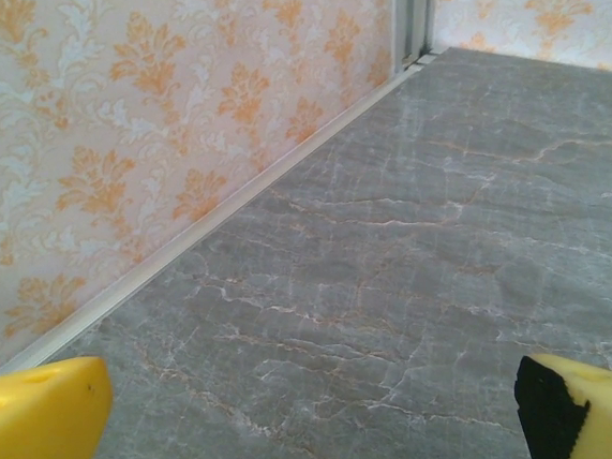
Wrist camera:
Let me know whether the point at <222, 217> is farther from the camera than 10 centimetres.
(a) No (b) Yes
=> b
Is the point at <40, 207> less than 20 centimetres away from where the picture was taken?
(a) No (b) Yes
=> a
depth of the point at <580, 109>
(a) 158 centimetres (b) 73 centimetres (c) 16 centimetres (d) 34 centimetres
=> d
